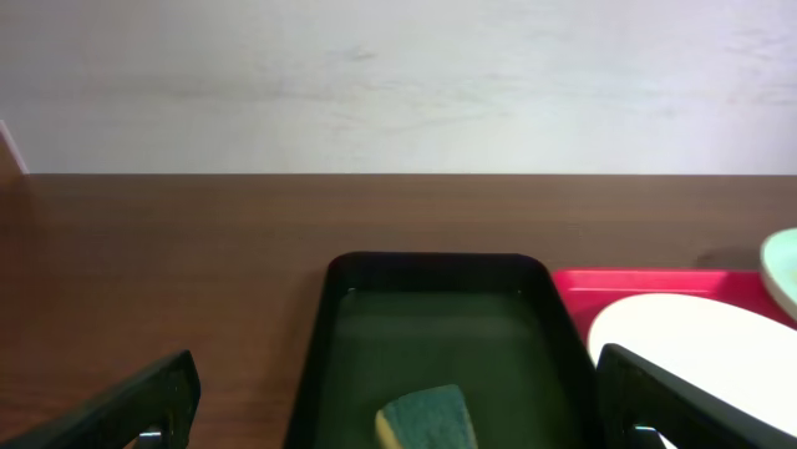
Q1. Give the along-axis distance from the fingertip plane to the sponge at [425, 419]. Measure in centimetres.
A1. approx. 8.8cm

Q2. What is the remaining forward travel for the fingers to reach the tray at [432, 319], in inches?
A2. approx. 8.0in

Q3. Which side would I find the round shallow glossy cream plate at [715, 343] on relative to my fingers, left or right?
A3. right

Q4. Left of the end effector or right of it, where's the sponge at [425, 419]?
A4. right

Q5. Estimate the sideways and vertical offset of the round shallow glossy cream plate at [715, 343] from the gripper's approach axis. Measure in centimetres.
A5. right 25.4cm, then down 15.4cm

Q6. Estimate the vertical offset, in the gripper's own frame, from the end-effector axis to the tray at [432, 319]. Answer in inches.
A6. down 5.9in

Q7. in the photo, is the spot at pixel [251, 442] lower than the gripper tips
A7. yes

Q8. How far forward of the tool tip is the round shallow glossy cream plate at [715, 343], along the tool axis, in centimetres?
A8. approx. 17.6cm

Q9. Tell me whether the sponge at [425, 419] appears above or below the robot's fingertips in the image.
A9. below

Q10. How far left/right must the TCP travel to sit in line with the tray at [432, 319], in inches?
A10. right 1.1in

